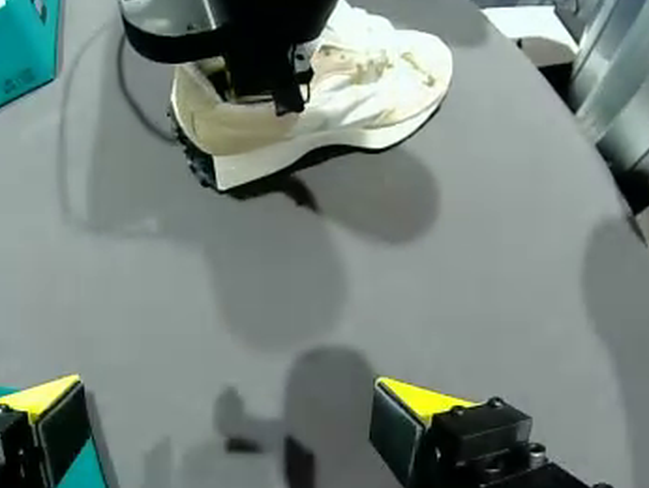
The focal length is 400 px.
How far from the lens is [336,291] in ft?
1.058

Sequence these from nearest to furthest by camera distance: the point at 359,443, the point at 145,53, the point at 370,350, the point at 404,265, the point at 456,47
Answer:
the point at 145,53, the point at 359,443, the point at 370,350, the point at 404,265, the point at 456,47

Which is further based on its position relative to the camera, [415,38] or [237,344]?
[415,38]

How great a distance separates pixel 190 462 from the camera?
0.260 metres

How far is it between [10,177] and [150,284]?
0.760ft

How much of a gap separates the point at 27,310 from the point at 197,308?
0.559ft

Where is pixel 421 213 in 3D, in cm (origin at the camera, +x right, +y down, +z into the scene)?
(8.9, -2.8, 35.5)

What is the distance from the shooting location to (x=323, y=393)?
29.1cm

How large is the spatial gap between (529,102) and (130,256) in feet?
1.580

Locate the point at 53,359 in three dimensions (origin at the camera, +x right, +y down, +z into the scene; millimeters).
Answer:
(-230, 103, 275)

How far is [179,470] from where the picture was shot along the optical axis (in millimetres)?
257

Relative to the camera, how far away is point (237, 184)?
344 millimetres

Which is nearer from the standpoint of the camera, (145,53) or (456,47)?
(145,53)

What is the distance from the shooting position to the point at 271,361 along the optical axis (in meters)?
0.297

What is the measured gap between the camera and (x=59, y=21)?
0.444m

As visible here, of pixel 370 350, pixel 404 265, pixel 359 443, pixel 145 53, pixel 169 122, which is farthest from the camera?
pixel 169 122

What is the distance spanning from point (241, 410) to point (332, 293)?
11.7 centimetres

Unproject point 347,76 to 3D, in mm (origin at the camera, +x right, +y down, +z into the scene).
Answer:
(23, -133, 299)

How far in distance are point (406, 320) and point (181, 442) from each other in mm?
203

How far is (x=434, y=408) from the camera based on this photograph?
0.089 metres

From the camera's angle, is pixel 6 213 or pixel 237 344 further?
pixel 6 213

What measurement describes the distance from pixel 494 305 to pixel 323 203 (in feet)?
0.586

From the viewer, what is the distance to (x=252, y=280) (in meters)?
0.320
